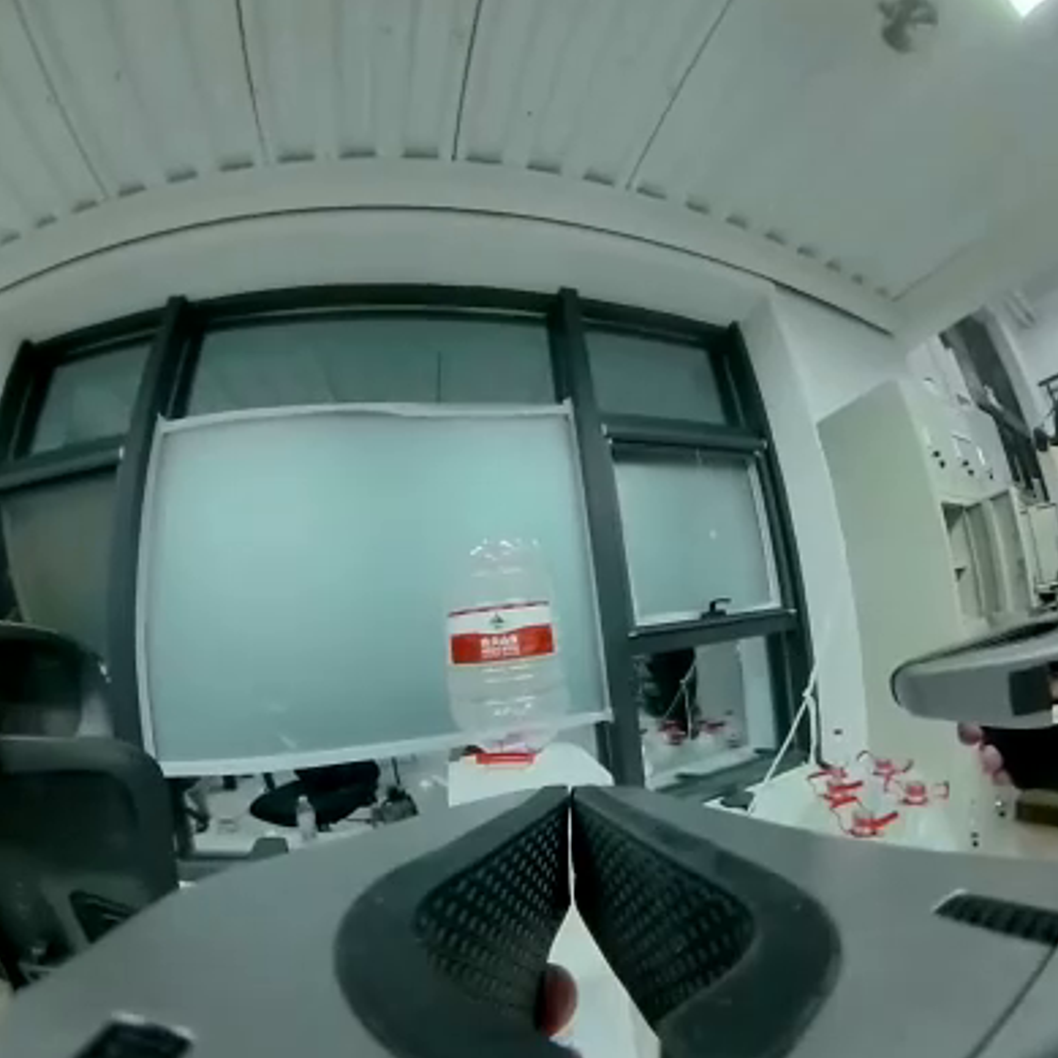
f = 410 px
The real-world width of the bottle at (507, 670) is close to 20.0 cm.
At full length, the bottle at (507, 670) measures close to 39.9 cm.
